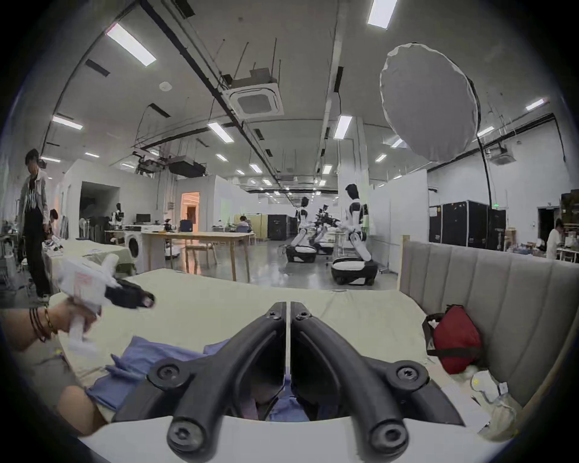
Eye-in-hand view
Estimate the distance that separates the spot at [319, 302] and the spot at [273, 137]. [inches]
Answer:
326.8
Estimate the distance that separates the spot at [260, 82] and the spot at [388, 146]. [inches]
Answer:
276.2
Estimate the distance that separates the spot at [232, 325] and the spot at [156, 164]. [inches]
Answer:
322.9
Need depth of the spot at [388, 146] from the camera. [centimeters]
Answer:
664.0
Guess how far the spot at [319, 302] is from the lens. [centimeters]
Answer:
88.4
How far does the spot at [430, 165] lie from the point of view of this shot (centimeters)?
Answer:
601.0
